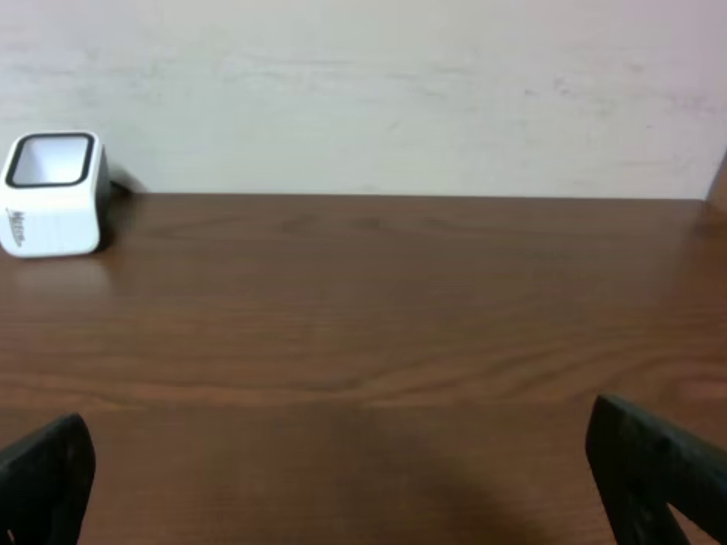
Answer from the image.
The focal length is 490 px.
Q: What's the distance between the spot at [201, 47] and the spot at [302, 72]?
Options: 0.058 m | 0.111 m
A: 0.111 m
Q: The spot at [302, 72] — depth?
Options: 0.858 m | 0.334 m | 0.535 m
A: 0.535 m
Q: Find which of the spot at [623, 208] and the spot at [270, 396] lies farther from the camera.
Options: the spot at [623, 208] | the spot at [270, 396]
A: the spot at [623, 208]
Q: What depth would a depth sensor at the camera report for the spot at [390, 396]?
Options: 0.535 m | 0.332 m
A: 0.332 m
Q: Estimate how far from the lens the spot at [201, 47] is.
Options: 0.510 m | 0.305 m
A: 0.510 m
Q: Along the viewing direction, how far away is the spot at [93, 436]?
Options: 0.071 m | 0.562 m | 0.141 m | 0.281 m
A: 0.281 m
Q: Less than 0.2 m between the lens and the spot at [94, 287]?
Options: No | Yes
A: No
